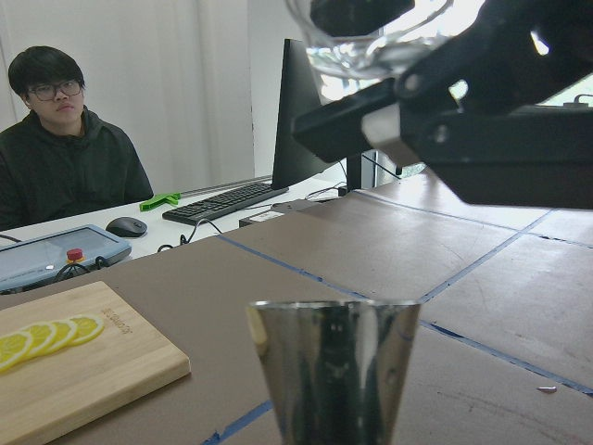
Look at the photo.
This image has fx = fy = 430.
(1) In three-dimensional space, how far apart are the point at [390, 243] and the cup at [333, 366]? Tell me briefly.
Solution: Somewhere around 0.646 m.
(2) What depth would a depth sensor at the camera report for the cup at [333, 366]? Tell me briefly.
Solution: 0.119 m from the camera.
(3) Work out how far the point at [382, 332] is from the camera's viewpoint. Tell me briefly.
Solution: 0.118 m from the camera.
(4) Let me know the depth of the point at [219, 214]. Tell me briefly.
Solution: 1.235 m, roughly.
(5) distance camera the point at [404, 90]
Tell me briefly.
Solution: Roughly 0.114 m.
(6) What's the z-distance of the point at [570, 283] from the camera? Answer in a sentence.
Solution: It's 0.592 m away.
